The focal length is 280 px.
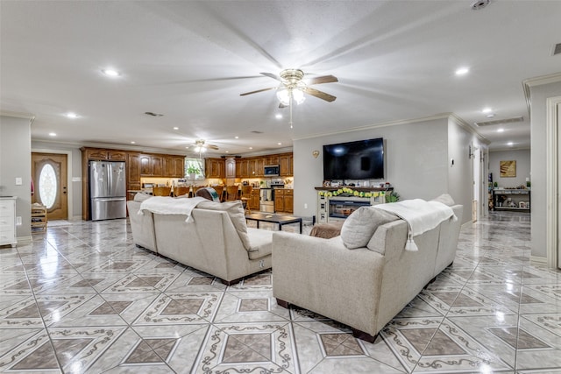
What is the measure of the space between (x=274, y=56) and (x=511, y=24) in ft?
6.57

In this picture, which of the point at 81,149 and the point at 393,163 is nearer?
the point at 393,163

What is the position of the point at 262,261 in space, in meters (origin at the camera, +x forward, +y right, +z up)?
(3.10, -0.20, -0.84)

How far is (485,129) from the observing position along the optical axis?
6.66m

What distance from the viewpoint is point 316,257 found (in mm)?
1982

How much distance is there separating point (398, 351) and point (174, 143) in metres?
8.03

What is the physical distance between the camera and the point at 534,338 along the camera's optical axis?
183cm

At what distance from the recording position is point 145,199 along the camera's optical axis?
408 centimetres

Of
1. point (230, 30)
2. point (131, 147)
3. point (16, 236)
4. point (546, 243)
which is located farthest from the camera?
point (131, 147)

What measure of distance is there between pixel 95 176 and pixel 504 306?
918cm

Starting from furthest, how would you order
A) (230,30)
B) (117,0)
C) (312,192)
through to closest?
(312,192) → (230,30) → (117,0)

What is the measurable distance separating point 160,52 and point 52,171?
24.6 ft

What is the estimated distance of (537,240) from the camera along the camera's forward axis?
351 cm

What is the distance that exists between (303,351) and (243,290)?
1097 millimetres

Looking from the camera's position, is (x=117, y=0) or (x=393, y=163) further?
(x=393, y=163)

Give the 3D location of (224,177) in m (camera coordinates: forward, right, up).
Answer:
(11.41, -2.30, 0.40)

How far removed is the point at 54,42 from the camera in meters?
2.44

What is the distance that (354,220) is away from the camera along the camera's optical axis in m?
1.83

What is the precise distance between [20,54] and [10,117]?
3.07 meters

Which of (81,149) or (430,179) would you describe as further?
(81,149)

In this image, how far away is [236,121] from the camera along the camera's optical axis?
18.4ft

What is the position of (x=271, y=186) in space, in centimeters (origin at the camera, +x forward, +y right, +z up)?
(1033, -34, 3)

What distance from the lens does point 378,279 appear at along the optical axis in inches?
66.0
